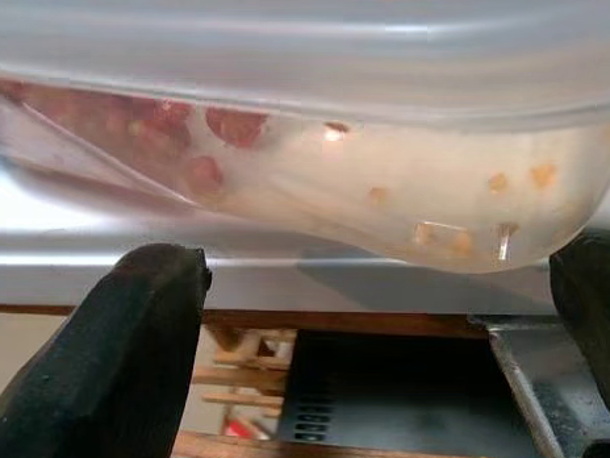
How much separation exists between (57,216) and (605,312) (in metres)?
0.135

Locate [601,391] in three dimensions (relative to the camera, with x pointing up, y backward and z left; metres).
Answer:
(-0.027, -0.085, -0.050)

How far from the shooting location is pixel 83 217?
0.147 metres

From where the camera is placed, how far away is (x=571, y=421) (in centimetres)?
9.7

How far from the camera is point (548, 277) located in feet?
0.322

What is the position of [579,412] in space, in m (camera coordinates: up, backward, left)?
(-0.035, -0.097, -0.052)

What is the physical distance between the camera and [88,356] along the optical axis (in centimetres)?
6.3

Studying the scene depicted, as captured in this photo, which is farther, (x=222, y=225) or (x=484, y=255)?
(x=222, y=225)

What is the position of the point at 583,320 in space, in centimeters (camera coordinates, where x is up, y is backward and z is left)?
(-1.5, -8.5, -4.6)

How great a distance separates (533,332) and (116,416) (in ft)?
0.275

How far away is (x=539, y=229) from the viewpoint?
0.091 metres

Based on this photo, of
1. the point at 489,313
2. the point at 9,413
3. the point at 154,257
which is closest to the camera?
the point at 9,413

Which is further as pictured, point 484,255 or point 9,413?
point 484,255

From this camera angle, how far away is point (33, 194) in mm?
157

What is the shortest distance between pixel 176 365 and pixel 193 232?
0.174ft

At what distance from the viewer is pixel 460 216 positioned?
3.64 inches

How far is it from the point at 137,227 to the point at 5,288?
0.167ft

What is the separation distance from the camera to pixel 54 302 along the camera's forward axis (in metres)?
0.157

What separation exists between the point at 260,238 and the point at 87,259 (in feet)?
0.171

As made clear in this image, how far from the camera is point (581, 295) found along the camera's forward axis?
0.275ft

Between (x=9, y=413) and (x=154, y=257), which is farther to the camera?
(x=154, y=257)

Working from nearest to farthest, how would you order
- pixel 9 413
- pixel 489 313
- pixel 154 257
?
pixel 9 413 < pixel 154 257 < pixel 489 313

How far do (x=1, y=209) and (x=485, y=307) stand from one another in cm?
13.4
